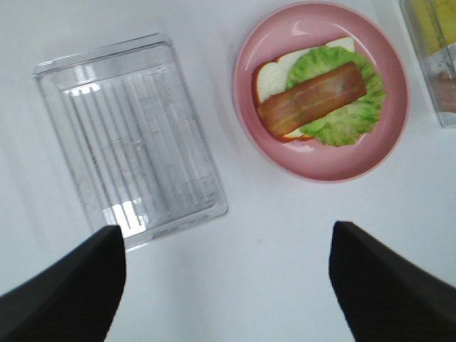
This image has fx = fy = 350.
offset fingertips→the bread slice, gripper frame, all three axes
A rough figure will do.
Right by 6 cm, then up by 2 cm, then forward by 30 cm
Quick check: fingertips to the pink plate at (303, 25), along the approach axis, how far? A rough figure will do.
34 cm
Need depth of the bacon strip from the camera. A rough figure will do.
38 cm
left or right for the pink plate
Right
how much up/down does the arm need to go, in the gripper's frame, to face the pink plate straight on
A rough figure will do.
Up by 7 cm
